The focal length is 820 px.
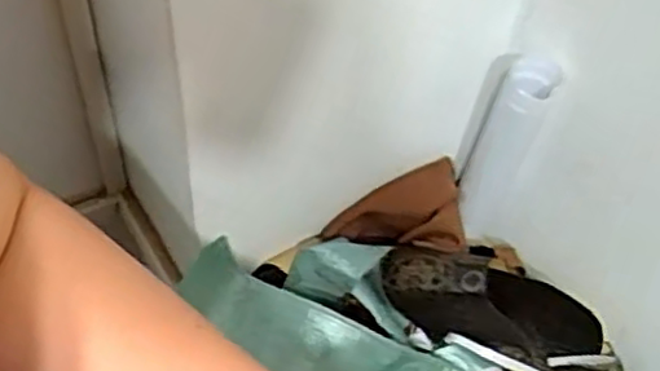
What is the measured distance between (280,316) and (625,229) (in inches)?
10.71

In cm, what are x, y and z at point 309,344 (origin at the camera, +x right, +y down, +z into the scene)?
(-1.5, 11.8, 59.6)

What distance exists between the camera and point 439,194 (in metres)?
0.650

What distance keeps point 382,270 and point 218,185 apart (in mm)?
160

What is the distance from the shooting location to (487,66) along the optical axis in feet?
2.069

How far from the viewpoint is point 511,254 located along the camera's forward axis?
0.690 m

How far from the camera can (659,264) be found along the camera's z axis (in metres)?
0.630

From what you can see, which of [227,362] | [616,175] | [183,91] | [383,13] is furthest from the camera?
[616,175]

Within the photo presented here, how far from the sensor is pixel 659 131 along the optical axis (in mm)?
576

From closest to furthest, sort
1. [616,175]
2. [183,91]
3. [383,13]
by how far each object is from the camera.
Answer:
[183,91] < [383,13] < [616,175]

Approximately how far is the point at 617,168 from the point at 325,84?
23.9 cm

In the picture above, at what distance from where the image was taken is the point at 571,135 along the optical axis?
614 millimetres

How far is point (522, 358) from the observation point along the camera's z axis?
0.666 meters

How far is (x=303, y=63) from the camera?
19.71 inches

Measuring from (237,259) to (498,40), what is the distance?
0.831 ft

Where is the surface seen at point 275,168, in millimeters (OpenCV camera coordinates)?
(-38, -11, 559)

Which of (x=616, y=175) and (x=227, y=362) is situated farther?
(x=616, y=175)

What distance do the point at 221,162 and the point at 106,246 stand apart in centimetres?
14.2

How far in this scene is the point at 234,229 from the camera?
59.5cm

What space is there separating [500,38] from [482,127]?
0.085 meters

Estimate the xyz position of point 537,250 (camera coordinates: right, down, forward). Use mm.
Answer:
(171, 54, 680)

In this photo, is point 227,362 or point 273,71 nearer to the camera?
point 227,362
